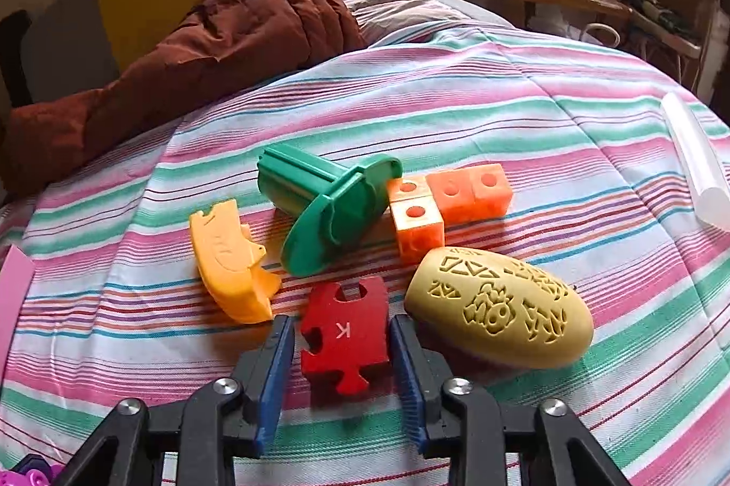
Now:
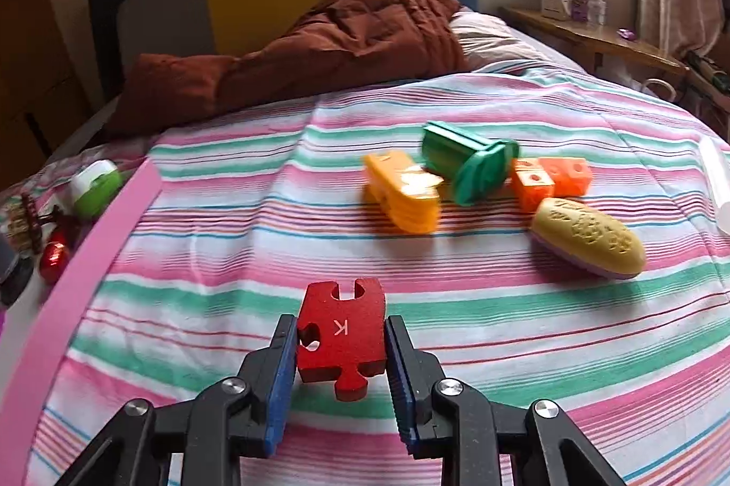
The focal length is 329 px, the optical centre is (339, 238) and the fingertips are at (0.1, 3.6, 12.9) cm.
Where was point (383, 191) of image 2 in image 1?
[202, 270]
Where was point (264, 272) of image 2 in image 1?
[102, 390]
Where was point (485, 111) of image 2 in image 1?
[370, 101]
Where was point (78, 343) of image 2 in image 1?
out of view
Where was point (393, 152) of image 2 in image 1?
[220, 207]
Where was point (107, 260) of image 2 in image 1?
out of view
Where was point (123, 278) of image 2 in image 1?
[12, 386]
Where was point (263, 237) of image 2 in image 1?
[101, 343]
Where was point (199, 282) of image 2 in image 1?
[60, 393]
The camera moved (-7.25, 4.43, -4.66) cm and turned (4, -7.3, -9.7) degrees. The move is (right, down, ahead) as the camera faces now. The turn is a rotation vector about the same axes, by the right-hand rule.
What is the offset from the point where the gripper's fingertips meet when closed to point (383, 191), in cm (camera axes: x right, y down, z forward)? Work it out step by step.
Match in image 1: (202, 270)
Lens distortion: small
Corrected for the turn = (202, 270) rotated by (-4, 7.3, 9.7) degrees = (243, 272)
Shift in x = 243 − 383 = -140 px
Pixels from centre = 243 − 339 = -96 px
Depth = (focal length × move right − pixels from centre × move ahead) / shift = (329 × (-7.25) − (-96) × (-4.66)) / (-140) = (-2385.25 − 447.36) / (-140) = -2832.61 / (-140) = 20.2 cm
Right of the camera = (x − centre x) × depth / focal length = (383 − 339) × 20.2 / 329 = 2.7 cm
Down from the camera = (y − centre y) × depth / focal length = (191 − 238) × 20.2 / 329 = -2.9 cm
From the fingertips = (right, down, depth) − fingertips = (2.7, -2.9, 20.2) − (0.1, 3.6, 12.9) = (2.6, -6.5, 7.3) cm
Between the fingers? no
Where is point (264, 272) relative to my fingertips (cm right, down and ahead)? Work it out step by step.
Match in image 1: (102, 390)
Lens distortion: too large to triangulate
Depth by eye ≈ 17.7 cm
Right of the camera = (x − centre x) × depth / focal length = (264 − 339) × 17.7 / 329 = -4.0 cm
Down from the camera = (y − centre y) × depth / focal length = (272 − 238) × 17.7 / 329 = 1.8 cm
From the fingertips = (right, down, depth) − fingertips = (-4.0, 1.8, 17.7) − (0.1, 3.6, 12.9) = (-4.1, -1.8, 4.8) cm
Between the fingers? no
